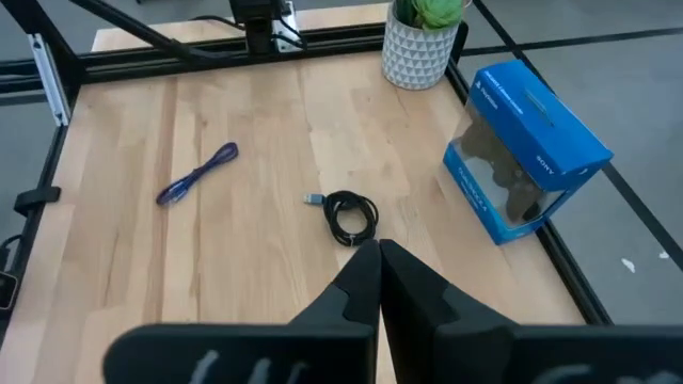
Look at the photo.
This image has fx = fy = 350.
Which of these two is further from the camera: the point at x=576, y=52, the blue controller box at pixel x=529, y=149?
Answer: The point at x=576, y=52.
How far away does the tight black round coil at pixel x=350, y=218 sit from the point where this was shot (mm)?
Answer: 518 mm.
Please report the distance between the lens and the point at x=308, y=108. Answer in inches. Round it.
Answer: 25 in.
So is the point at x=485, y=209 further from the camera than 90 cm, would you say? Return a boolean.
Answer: False
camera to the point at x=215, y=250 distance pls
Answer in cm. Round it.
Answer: 49 cm.
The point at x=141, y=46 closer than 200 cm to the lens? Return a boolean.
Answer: True
